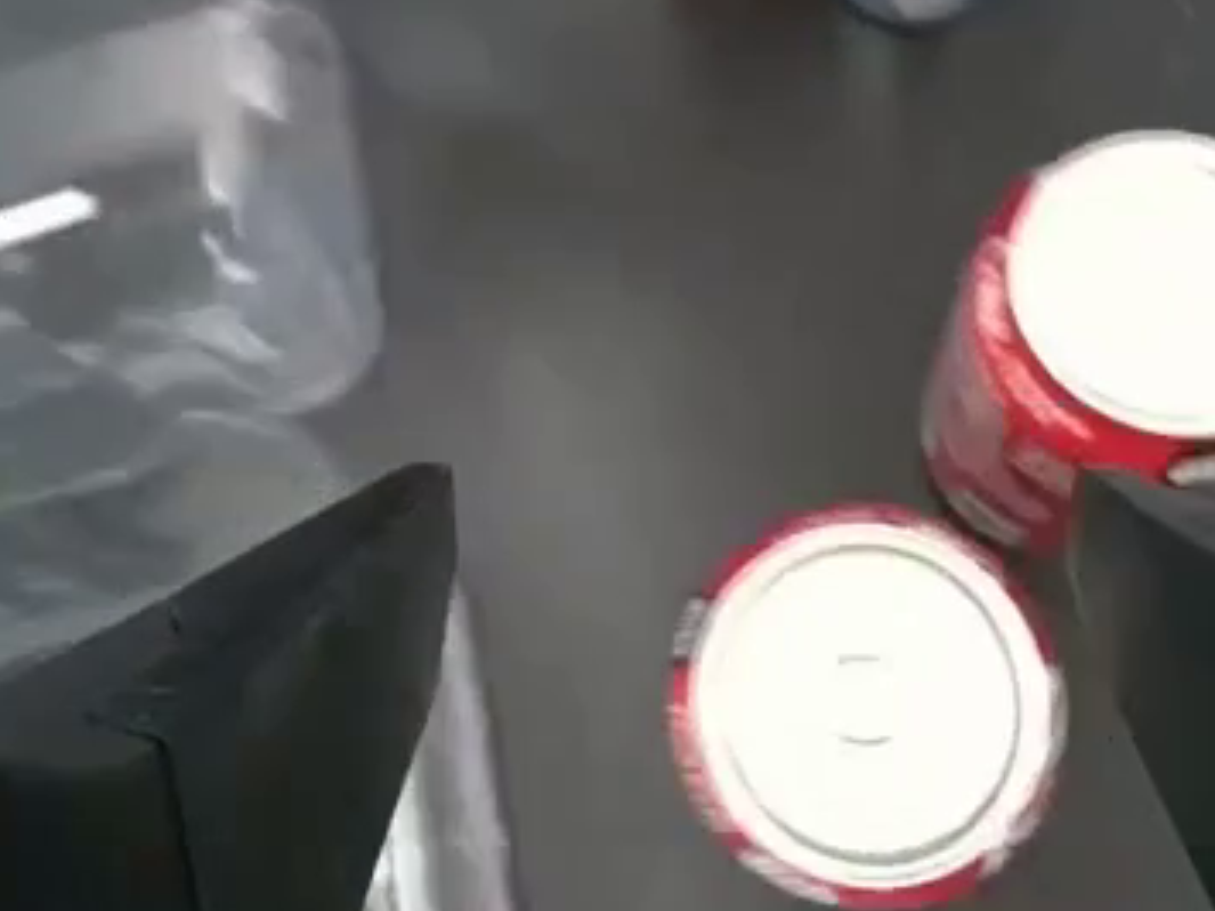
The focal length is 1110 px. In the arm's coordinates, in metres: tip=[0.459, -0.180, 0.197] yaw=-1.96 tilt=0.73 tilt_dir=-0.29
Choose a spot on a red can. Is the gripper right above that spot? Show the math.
Red can: pixel (864, 700)
Where the gripper would land: (793, 600)
Gap right in the picture: about 0.010 m
Gap up in the picture: about -0.014 m
Picture right, in the arm's axes = (cos(yaw), sin(yaw)) = (cos(-1.96), sin(-1.96)) = (-0.379, -0.925)
Picture up, in the arm's axes = (-sin(yaw), cos(yaw)) = (0.925, -0.379)
Move = gap right * picture right + gap up * picture up = 0.010 * (-0.379, -0.925) + (-0.014) * (0.925, -0.379) = (-0.017, -0.004) m
New position = tip + move = (0.459, -0.180) + (-0.017, -0.004) = (0.442, -0.184) m
Length of the move = sqrt((-0.017)^2 + (-0.004)^2) = 0.017 m
Lined up (within 0.02 m)? 0.017 < 0.02, so yes
